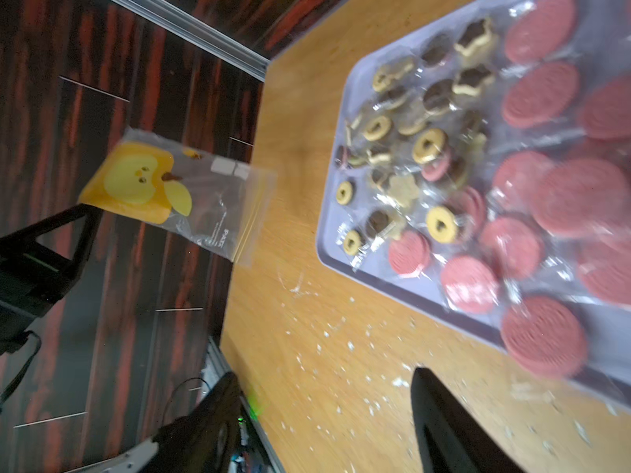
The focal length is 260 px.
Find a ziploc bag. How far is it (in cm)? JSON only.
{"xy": [161, 183], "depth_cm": 30.2}
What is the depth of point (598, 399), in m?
0.162
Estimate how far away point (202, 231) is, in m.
0.307
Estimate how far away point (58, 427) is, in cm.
62.5
